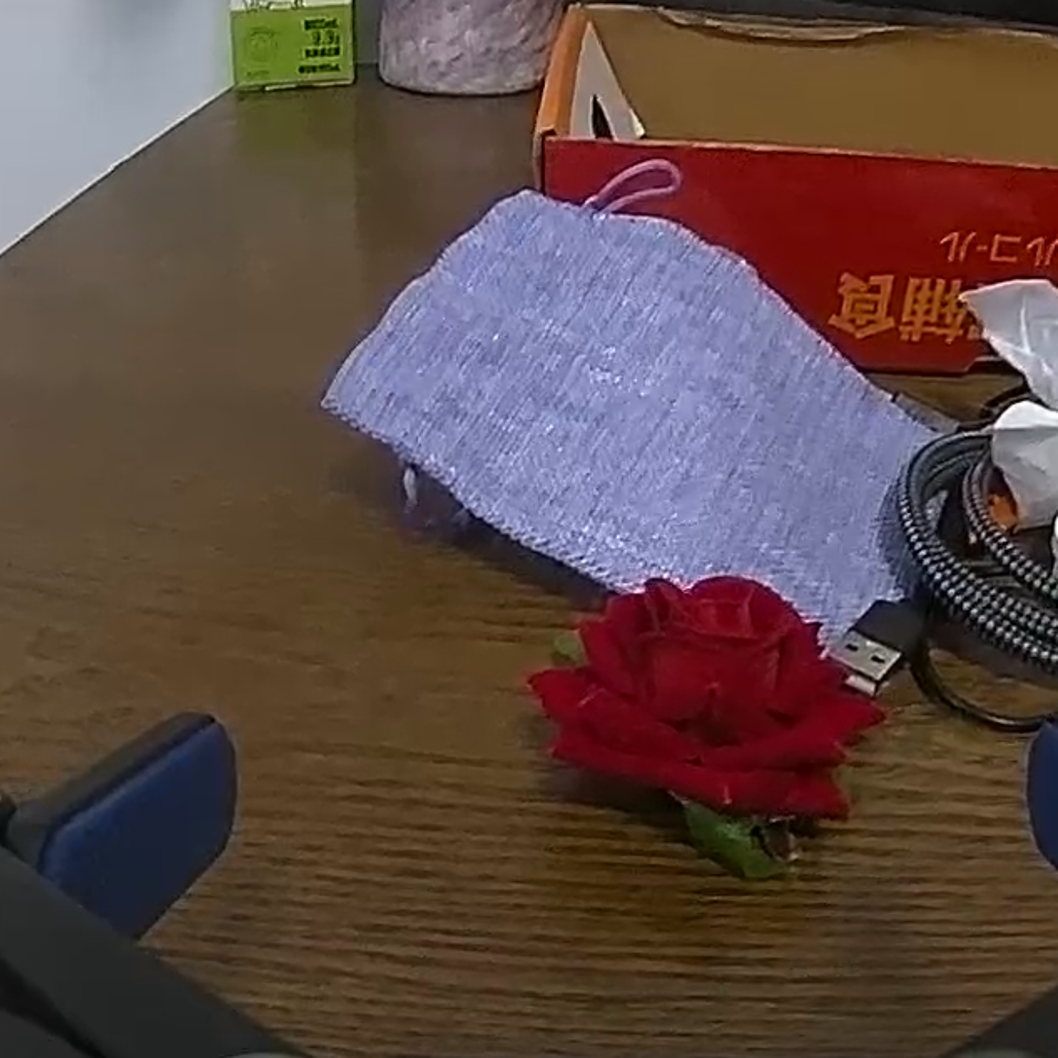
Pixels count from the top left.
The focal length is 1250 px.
Determine the distance from the red cardboard box located at [879, 167] to the purple woven pouch located at [592, 378].
=> 11 cm
In the real world, how wide is the red rose?
=> 5 cm
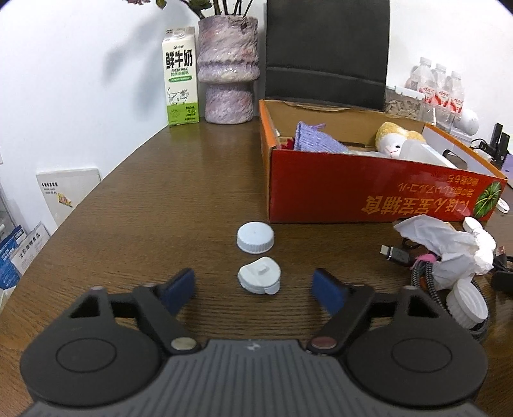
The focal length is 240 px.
Determine the distance from the small white cap located at [255, 236] to the purple vase located at [228, 52].
=> 39 cm
In the real world, how wide is the small white cap located at [255, 236]?
=> 3 cm
